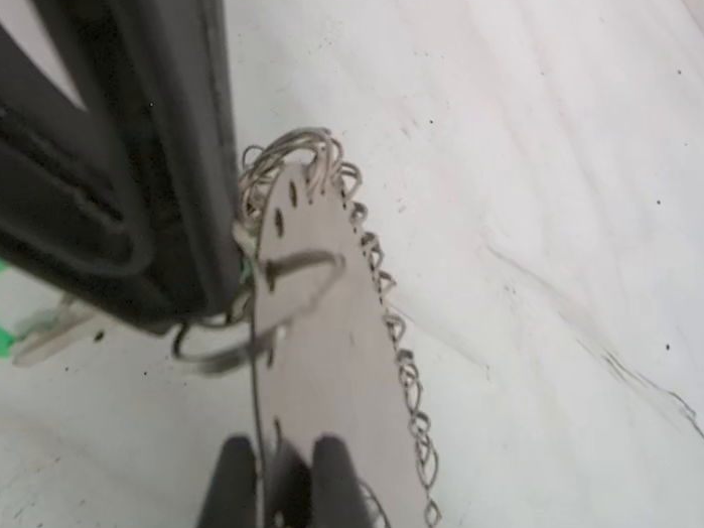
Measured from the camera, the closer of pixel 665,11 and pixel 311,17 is pixel 311,17.
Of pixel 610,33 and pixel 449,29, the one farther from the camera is pixel 610,33.
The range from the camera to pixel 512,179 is 35.6 centimetres.
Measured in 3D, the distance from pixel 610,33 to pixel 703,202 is 12.9 centimetres.
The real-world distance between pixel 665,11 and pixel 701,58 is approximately 4.9 centimetres.
